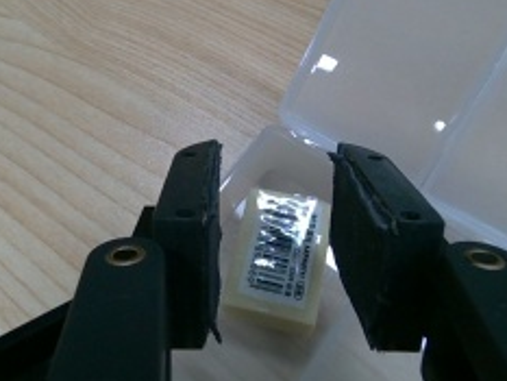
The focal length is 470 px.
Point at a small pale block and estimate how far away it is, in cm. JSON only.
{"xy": [279, 260], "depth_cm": 9.4}
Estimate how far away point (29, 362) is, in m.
0.065
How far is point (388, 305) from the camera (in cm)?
7.6
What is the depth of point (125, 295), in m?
0.062
